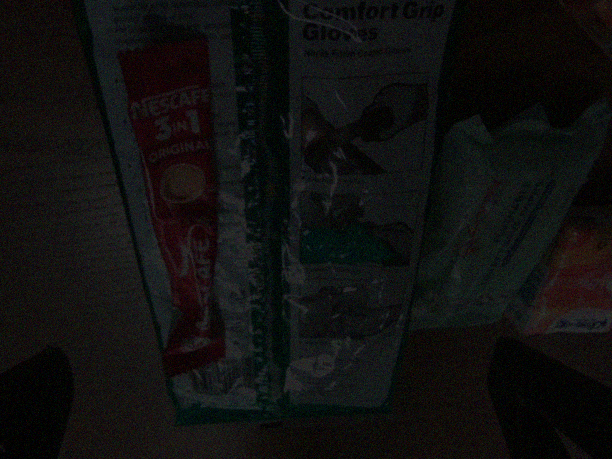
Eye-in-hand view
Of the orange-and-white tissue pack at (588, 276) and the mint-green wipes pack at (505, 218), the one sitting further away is the orange-and-white tissue pack.
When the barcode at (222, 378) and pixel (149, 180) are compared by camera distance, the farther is the barcode at (222, 378).
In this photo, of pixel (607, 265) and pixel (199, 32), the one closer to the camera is pixel (199, 32).
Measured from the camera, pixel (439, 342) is 0.276 m away.
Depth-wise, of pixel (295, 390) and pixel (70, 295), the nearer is pixel (70, 295).
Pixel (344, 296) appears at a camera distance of 0.207 m.
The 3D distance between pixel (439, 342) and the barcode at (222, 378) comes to 0.141 m.
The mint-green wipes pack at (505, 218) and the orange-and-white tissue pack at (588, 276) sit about 0.071 m from each other.
